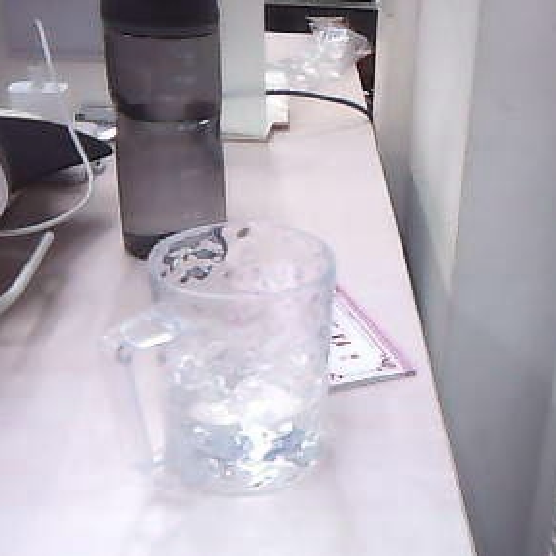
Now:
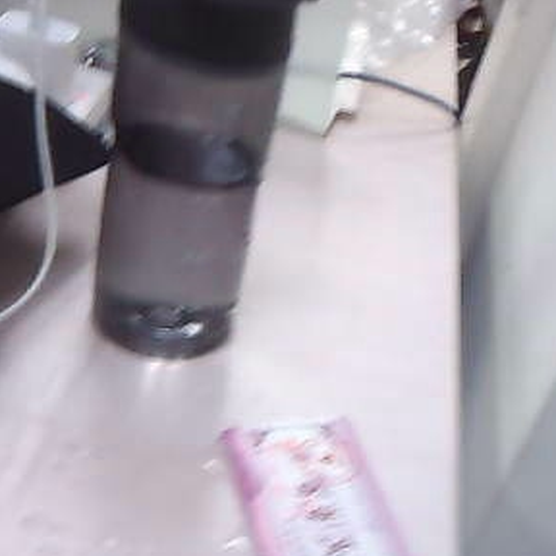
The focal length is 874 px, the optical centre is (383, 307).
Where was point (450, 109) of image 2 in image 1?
[360, 108]
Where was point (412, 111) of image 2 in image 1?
[331, 116]
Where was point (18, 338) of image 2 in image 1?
[80, 265]
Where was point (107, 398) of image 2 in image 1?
[149, 284]
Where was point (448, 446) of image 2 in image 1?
[398, 272]
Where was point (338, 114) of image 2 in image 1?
[274, 127]
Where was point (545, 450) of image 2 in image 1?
[466, 258]
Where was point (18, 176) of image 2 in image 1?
[55, 154]
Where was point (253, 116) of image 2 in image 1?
[205, 65]
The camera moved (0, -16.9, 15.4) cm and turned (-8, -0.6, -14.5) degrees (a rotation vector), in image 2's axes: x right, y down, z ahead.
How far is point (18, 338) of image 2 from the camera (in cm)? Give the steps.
Match in image 1: (80, 265)
Lens distortion: small
With the camera's turn undone = (80, 265) rotated by (8, 0.6, 14.5) degrees = (119, 67)
Disparity in y = 67 - 338 = -271 px
Pixels from centre = 67 - 307 = -240 px
Depth = (focal length · move down - pixels from centre · move ahead) / disparity = (874 · (-16.9) - (-240) · 15.4) / (-271) = (-14770.6 - (-3696)) / (-271) = -11074.6 / (-271) = 40.9 cm
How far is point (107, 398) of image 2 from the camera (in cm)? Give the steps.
Match in image 1: (149, 284)
Lens distortion: small
With the camera's turn undone = (149, 284) rotated by (8, 0.6, 14.5) degrees = (183, 104)
Disparity in y = 104 - 398 = -294 px
Pixels from centre = 104 - 307 = -203 px
Depth = (focal length · move down - pixels from centre · move ahead) / disparity = (874 · (-16.9) - (-203) · 15.4) / (-294) = (-14770.6 - (-3126.2)) / (-294) = -11644.4 / (-294) = 39.6 cm
